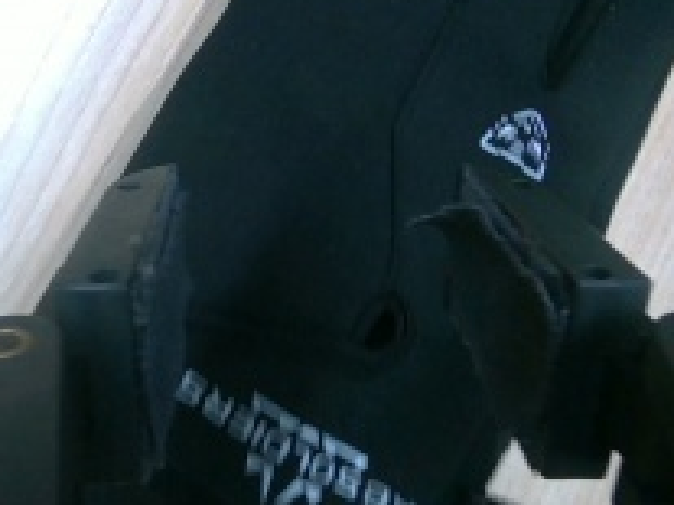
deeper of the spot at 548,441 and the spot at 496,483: The spot at 496,483
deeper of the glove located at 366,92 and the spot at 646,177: The spot at 646,177
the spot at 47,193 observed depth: 0.157 m
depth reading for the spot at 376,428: 0.151 m
